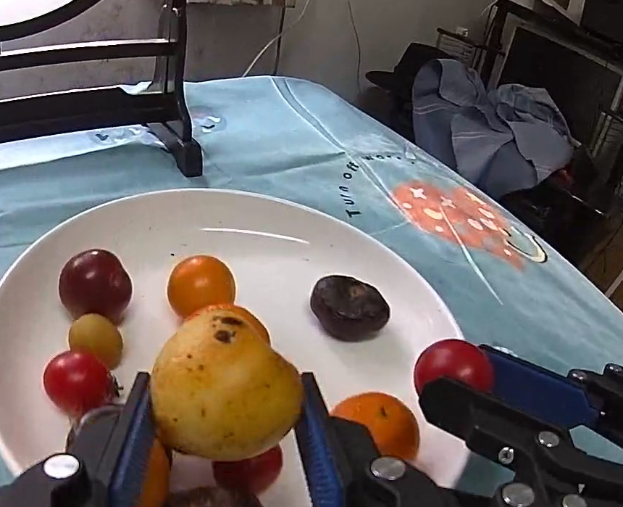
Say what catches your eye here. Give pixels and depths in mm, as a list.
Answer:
- spotted yellow fruit (223, 389): 95 mm
- white plate (368, 260): 303 mm

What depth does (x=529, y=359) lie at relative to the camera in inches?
10.52

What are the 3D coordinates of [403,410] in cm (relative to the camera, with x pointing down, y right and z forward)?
(6.8, 4.2, 18.5)

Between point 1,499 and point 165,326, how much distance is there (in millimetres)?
181

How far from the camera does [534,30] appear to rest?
1225mm

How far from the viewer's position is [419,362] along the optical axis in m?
0.16

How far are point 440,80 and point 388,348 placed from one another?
1004 mm

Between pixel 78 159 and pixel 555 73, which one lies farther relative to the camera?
pixel 555 73

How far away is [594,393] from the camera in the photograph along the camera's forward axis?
14.2cm

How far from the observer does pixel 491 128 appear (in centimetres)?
101.3

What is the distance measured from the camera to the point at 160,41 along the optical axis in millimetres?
371

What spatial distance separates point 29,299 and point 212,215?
0.14 meters

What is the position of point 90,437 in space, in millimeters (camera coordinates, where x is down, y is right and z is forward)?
(40, -46, 81)

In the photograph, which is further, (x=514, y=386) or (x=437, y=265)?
(x=437, y=265)

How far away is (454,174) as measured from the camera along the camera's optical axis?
1.739 feet

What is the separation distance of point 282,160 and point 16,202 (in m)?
0.25

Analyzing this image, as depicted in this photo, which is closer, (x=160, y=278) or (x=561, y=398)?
(x=561, y=398)

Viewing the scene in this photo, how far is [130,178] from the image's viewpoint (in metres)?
0.36
